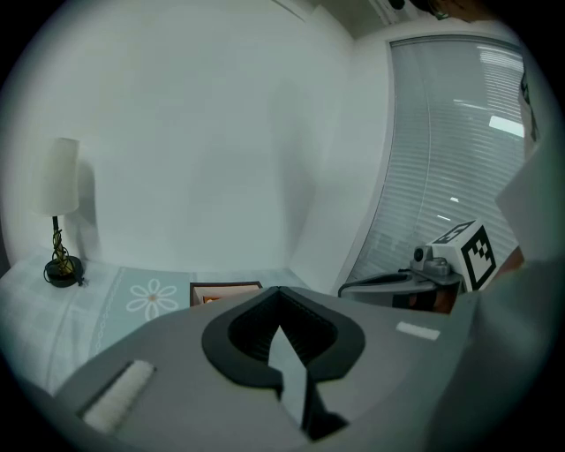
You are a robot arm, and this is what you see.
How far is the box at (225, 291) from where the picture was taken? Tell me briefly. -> 33.0 cm or so.
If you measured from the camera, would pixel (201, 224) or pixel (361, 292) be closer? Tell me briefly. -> Pixel (361, 292) sits closer.
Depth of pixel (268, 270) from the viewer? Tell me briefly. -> It's roughly 64.2 cm from the lens.
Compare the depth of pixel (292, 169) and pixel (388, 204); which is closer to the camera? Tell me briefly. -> Pixel (388, 204) is closer to the camera.
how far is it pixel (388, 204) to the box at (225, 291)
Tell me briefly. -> I get 61.7 cm.
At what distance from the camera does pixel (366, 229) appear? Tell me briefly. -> It's roughly 45.8 cm from the lens.
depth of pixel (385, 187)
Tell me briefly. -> It's roughly 42.6 cm from the lens.
